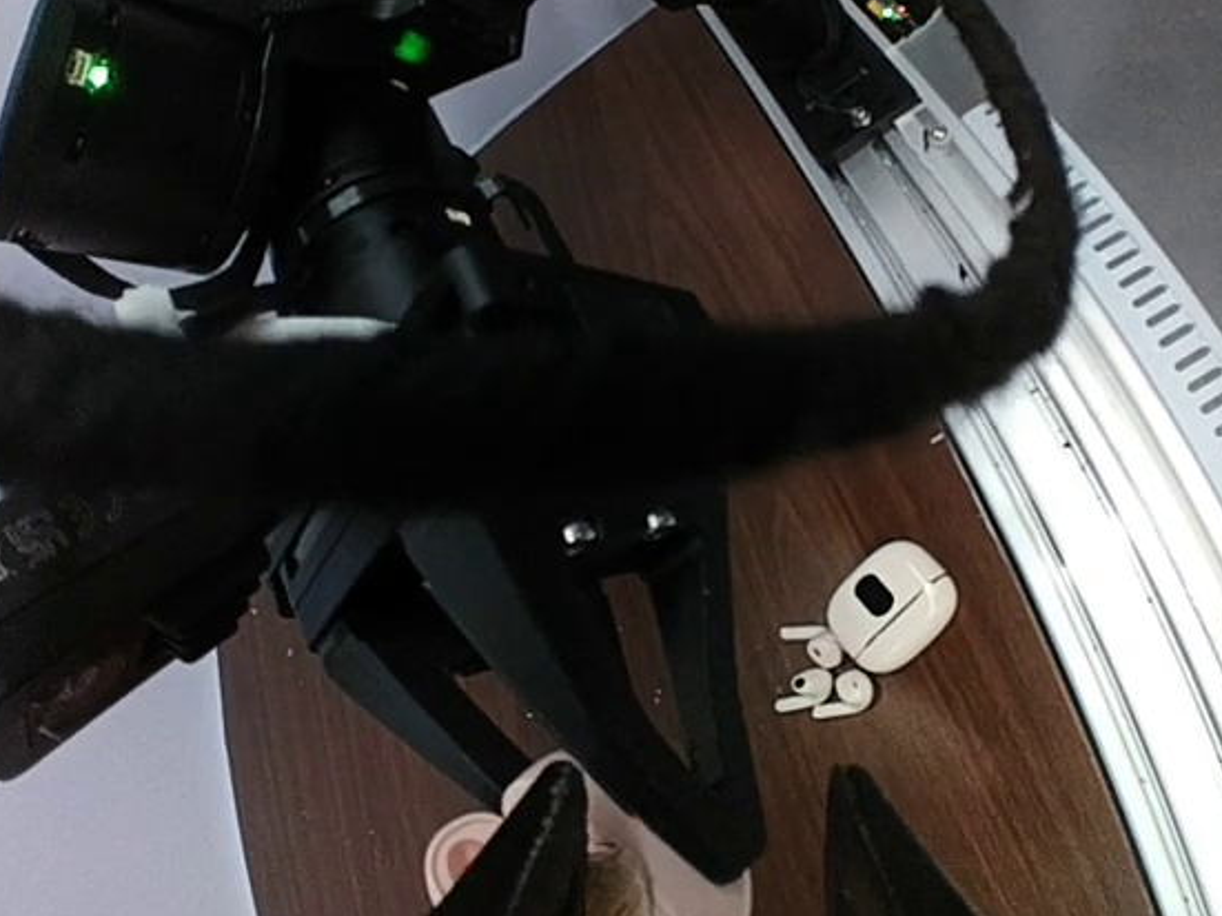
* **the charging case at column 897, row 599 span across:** 53 millimeters.
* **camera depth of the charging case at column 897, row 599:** 292 millimeters.
